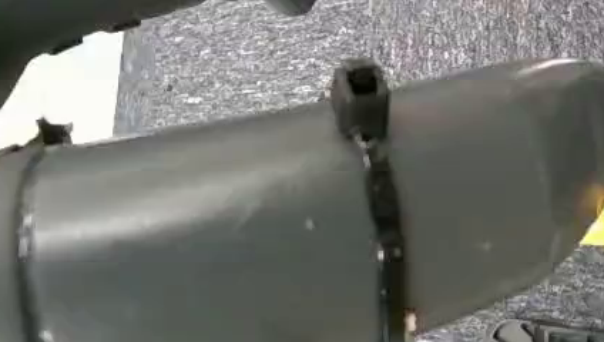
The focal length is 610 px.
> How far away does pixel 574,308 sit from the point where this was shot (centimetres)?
57.0
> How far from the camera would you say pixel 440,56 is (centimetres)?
69.5
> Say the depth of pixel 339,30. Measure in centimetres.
80.5
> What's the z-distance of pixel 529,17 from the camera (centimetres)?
61.9
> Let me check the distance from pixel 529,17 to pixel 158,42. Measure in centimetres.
67.8
